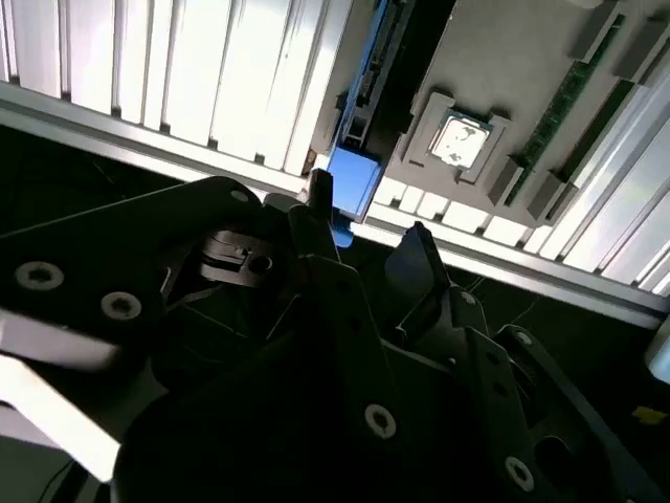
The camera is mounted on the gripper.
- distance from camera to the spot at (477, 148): 0.30 meters
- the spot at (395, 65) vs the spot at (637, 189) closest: the spot at (395, 65)
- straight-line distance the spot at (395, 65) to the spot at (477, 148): 0.17 meters
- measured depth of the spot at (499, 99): 0.29 meters
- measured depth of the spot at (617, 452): 0.09 meters
